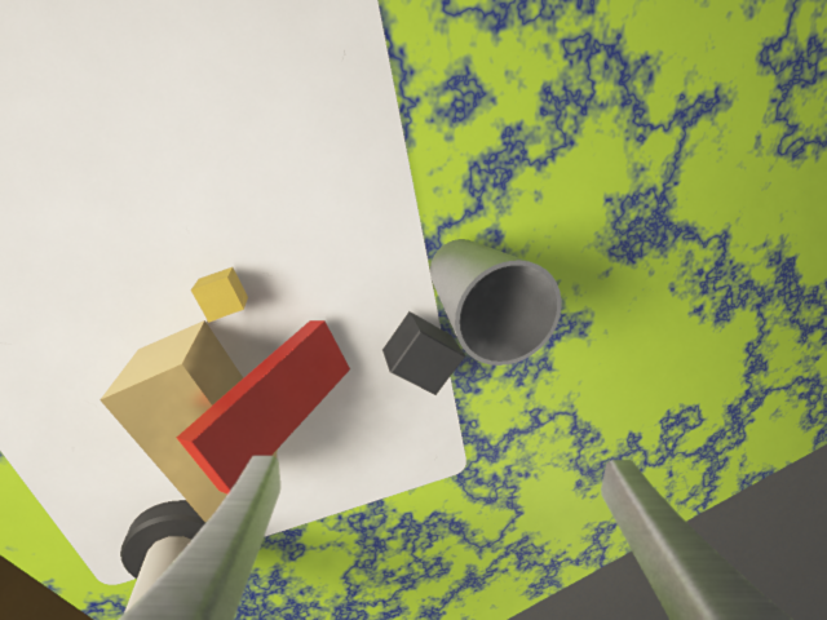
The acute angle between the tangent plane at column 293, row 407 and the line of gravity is 45 deg.
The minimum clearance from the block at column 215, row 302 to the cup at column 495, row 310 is 0.14 m.
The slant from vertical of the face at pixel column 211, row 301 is 90 deg.
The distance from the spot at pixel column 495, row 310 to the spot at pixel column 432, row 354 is 0.06 m.
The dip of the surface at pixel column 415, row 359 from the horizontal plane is 0 deg.
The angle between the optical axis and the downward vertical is 25 deg.
